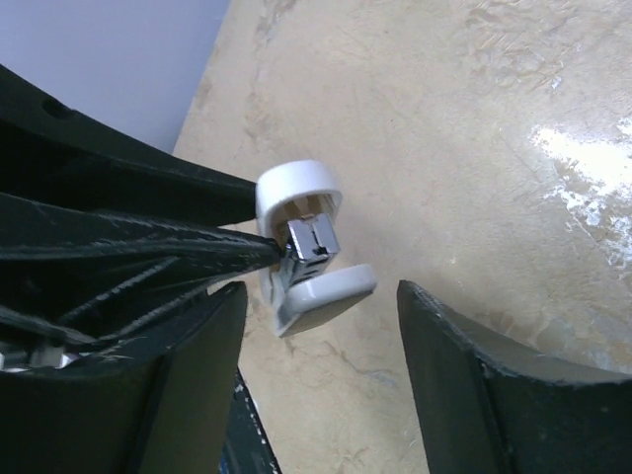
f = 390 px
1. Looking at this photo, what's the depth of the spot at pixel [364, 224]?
25.3 cm
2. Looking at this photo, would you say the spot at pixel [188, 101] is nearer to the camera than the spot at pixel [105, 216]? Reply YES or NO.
NO
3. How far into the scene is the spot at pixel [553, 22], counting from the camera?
18.0 cm
